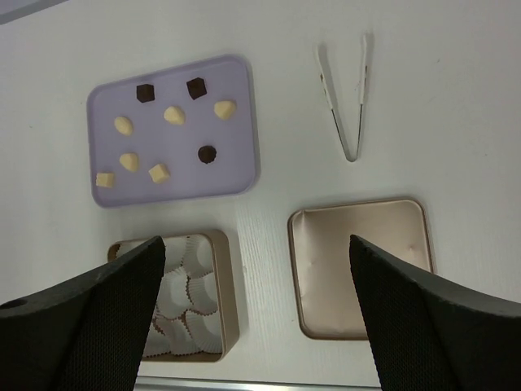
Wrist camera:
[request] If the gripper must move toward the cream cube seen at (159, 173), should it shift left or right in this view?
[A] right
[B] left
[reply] [B]
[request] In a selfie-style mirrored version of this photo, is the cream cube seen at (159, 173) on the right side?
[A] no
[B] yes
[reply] [B]
